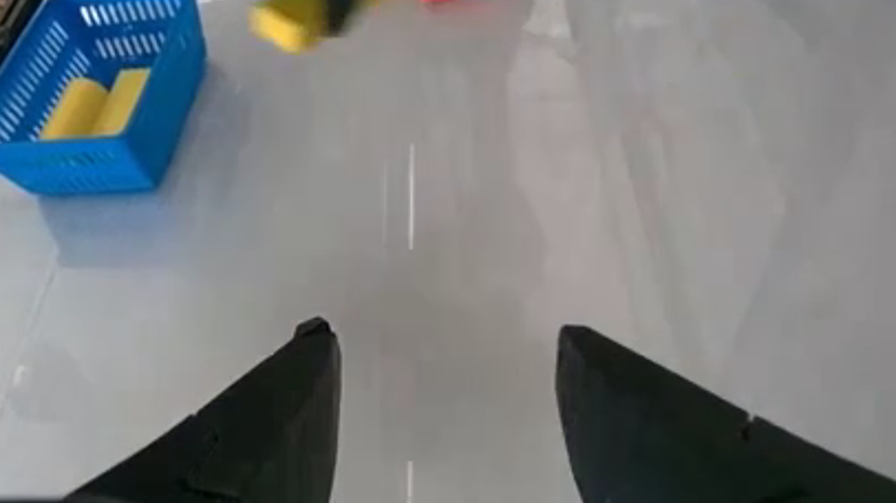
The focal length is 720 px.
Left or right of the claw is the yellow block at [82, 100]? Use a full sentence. To reach the yellow block at [82, 100], the hand has to go left.
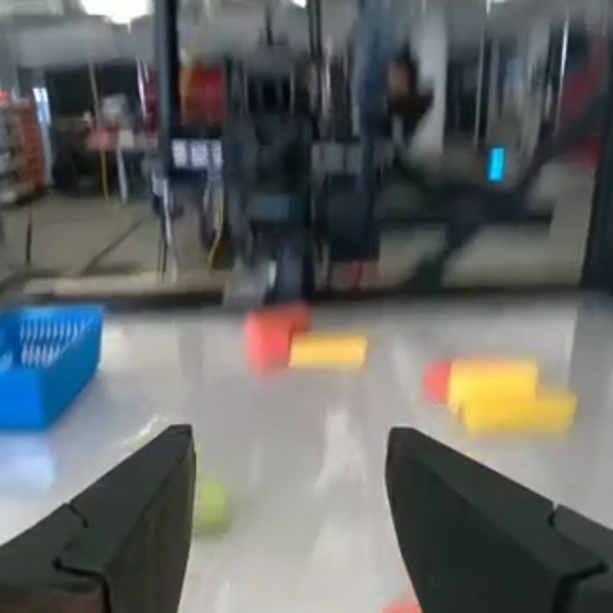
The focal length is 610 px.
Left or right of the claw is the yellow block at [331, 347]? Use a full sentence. To reach the yellow block at [331, 347], the hand has to go right.
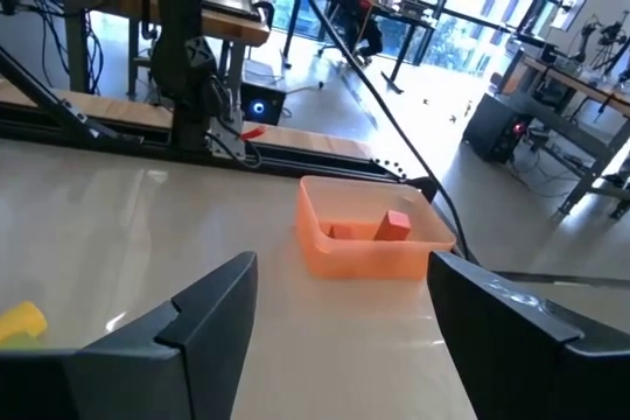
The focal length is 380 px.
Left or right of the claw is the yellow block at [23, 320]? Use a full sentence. To reach the yellow block at [23, 320], the hand has to go left.
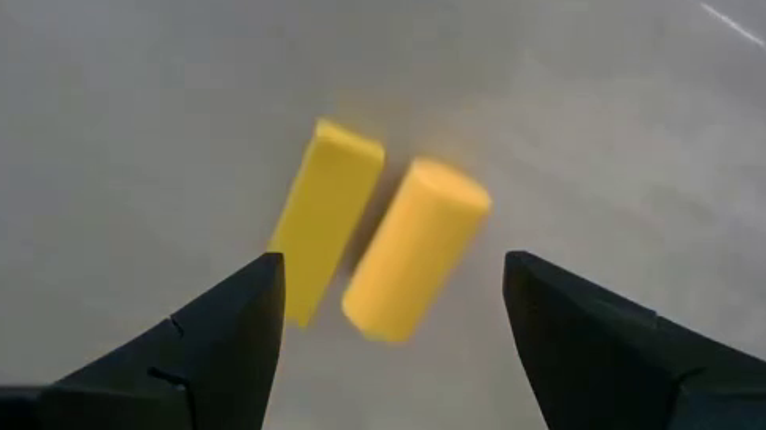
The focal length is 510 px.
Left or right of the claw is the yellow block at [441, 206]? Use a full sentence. To reach the yellow block at [441, 206], the hand has to go right.
